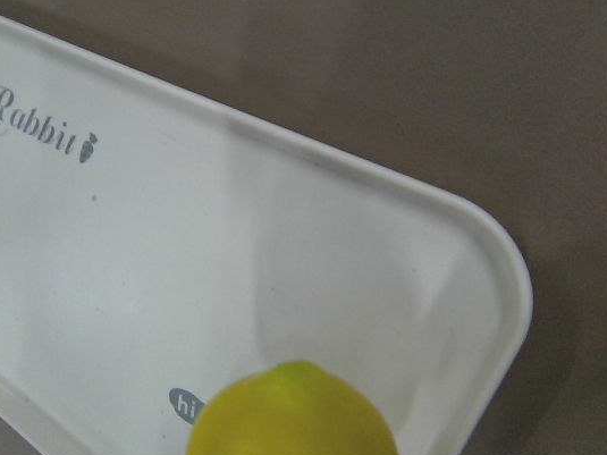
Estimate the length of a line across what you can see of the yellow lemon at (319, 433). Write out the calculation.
Real size ≈ 5.6 cm
Endpoints: (192, 433), (390, 433)
Apparent size = 390 - 192 = 198 px
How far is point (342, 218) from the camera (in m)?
0.188
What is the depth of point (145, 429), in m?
0.266
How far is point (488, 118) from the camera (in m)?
0.160
